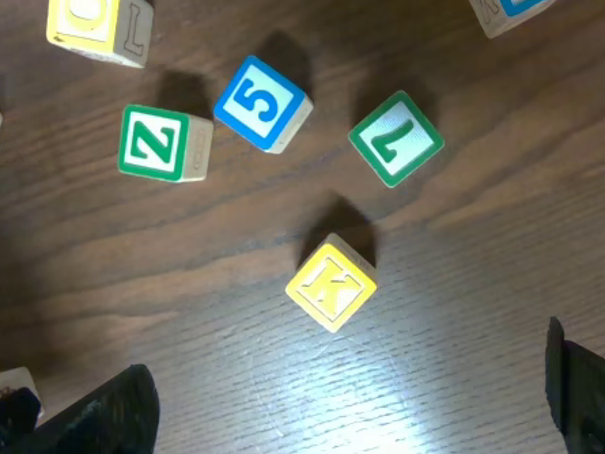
* **lens-to-point at (341, 354) distance:** 230 millimeters.
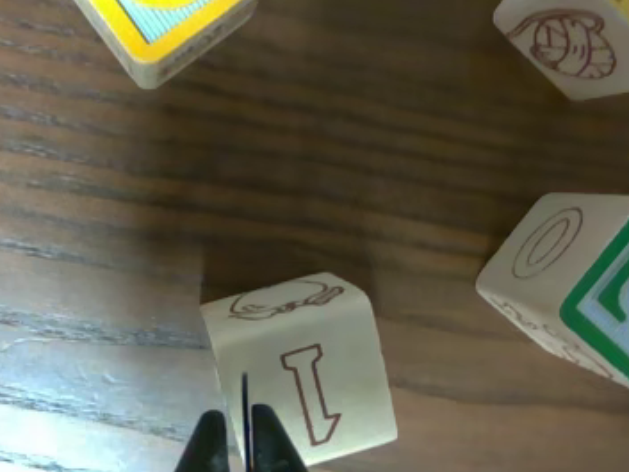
* **lens-to-point at (38, 32) distance:** 115 millimeters.
